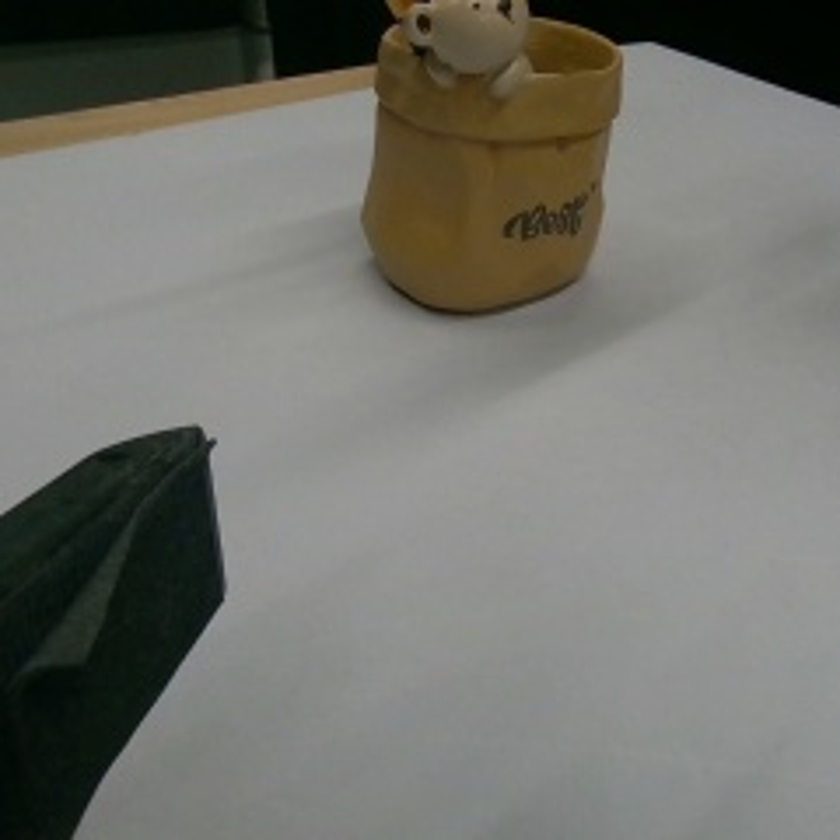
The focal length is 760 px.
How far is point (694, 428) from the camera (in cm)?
22.6
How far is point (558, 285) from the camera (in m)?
0.270
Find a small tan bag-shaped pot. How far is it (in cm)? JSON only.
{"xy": [484, 166], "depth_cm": 22.6}
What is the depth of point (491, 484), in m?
0.199
